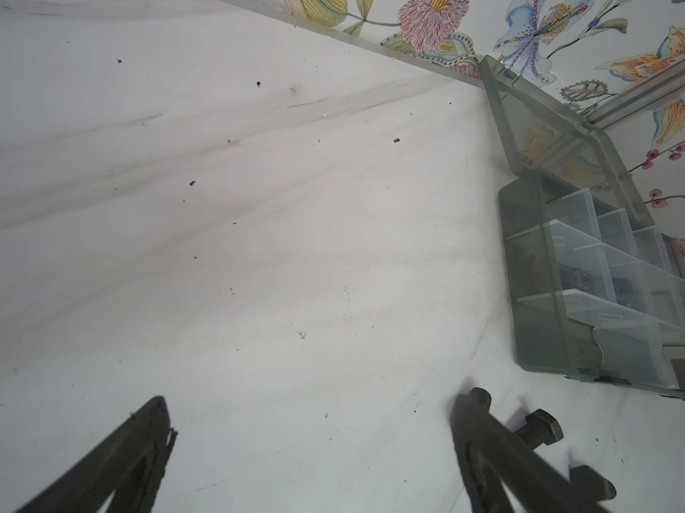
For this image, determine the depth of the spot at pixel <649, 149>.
0.576 m
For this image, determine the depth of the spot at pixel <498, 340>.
0.299 m
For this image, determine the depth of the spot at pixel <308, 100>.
0.261 m
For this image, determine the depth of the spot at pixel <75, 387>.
0.135 m
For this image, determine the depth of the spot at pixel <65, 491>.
0.055 m
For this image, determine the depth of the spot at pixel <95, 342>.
0.144 m
